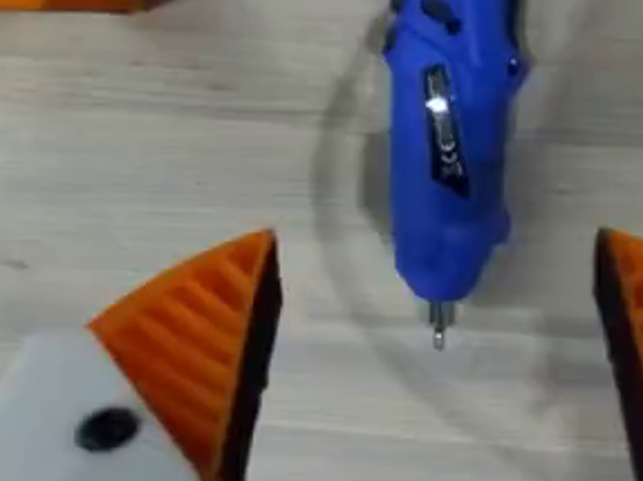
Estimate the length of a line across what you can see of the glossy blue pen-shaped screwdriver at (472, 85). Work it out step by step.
Actual span ~ 5.0 cm
Edges: (390, 85), (520, 85)
Span in the image = 520 - 390 = 130 px
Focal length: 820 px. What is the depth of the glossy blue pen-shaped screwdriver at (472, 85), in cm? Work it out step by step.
Distance from the camera = focal length * actual span / span in the image = 820 * 5.0 / 130 = 31.5 cm
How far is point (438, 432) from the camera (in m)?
0.386
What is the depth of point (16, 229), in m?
0.376
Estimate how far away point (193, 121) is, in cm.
35.9
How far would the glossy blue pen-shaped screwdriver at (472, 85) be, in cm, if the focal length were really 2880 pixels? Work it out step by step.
Distance from the camera = focal length * actual span / span in the image = 2880 * 5.0 / 130 = 110.8 cm
